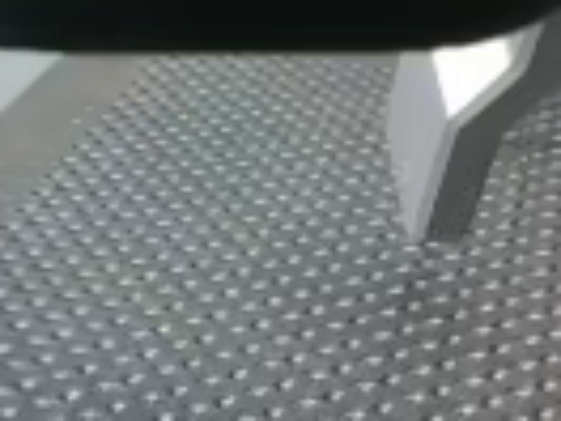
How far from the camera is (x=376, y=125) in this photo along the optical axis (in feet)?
2.55

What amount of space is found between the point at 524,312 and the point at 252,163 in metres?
0.18

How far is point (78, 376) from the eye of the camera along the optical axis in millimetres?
534

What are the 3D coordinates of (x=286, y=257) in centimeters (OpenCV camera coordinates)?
(0.3, 2.3, 63.4)

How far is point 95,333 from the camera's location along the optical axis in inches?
22.11

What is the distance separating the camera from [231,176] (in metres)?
0.70

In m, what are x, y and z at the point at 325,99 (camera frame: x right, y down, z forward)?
(0.027, -0.068, 0.801)

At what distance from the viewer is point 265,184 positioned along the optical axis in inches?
27.46

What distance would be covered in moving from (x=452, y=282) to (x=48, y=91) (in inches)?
11.56

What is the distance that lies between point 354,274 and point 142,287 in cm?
10.2

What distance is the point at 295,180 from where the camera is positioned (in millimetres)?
707

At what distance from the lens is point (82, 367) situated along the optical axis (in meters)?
0.54

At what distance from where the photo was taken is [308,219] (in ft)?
2.20

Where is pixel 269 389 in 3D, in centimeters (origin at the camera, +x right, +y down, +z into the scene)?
(-0.5, 7.4, 54.1)

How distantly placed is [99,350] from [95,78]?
29.7cm

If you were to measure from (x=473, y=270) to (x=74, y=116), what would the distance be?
0.842 feet

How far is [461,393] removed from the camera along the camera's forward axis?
0.55 m
